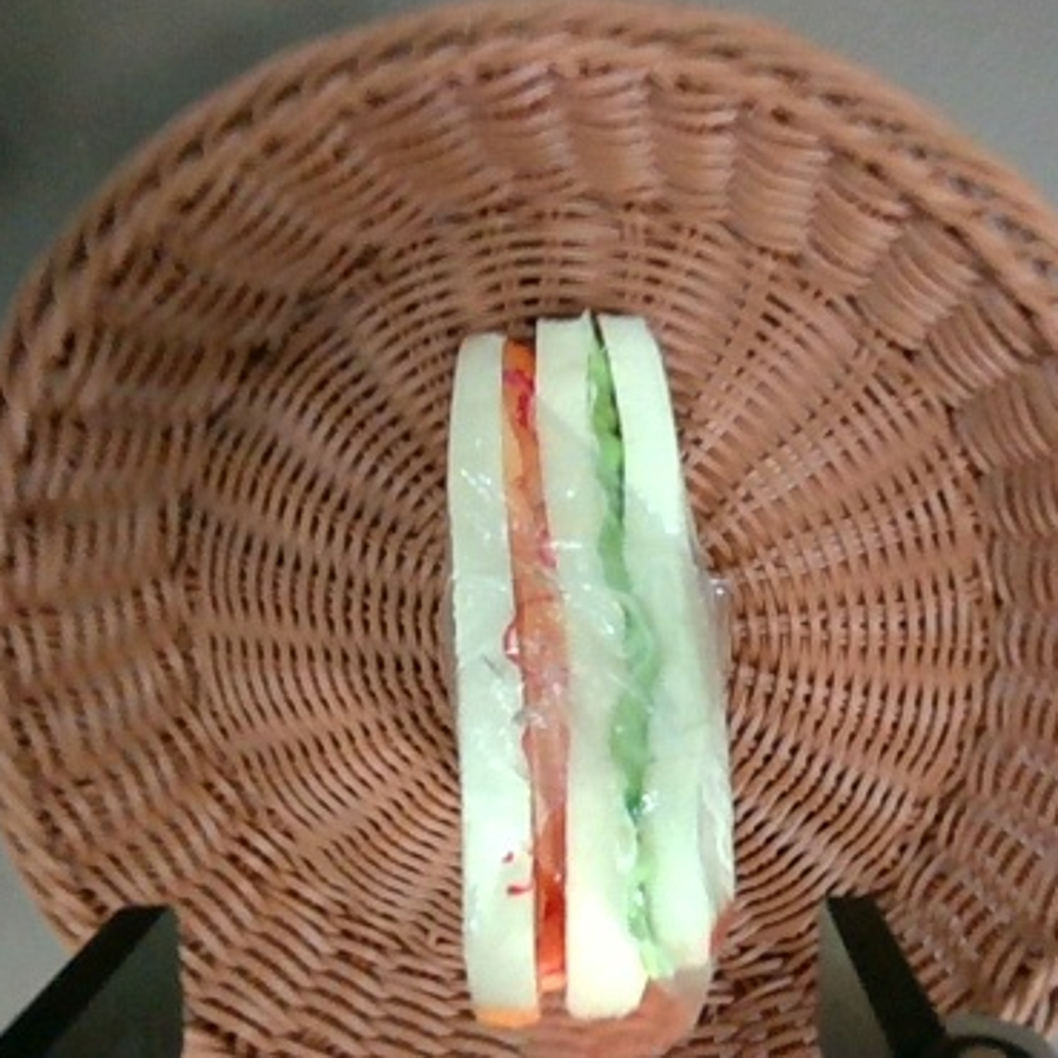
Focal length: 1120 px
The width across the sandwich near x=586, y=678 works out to 5.7 cm.
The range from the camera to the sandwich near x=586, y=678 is 23.2 cm.
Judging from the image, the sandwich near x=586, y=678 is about 15.2 cm long.
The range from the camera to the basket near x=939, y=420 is 27.7 cm.
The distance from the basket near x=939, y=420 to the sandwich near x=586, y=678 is 11.3 cm.
